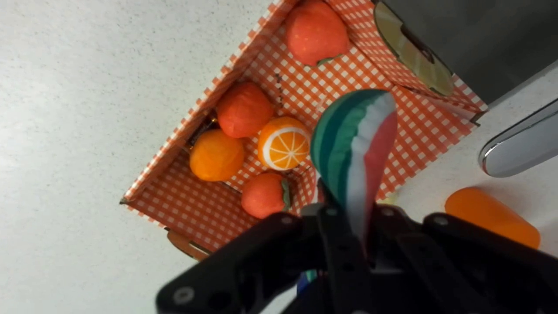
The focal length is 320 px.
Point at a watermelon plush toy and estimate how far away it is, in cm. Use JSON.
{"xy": [355, 144], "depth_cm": 13.4}
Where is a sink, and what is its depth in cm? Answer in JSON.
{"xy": [488, 39], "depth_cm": 31.9}
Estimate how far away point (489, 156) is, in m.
0.37
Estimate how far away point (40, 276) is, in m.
0.49
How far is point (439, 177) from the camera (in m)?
0.40
